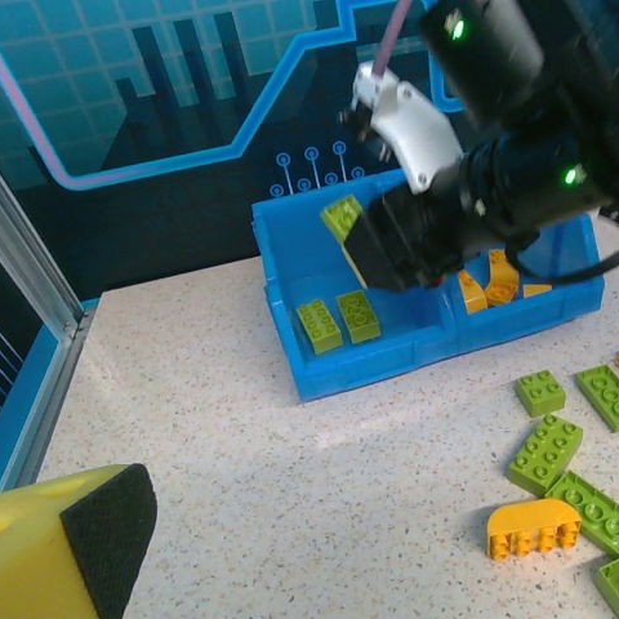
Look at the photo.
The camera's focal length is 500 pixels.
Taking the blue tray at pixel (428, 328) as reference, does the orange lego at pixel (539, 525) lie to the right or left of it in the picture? Right
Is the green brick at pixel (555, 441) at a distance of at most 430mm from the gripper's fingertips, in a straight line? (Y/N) Y
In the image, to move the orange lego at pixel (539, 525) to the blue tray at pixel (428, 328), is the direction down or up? Up
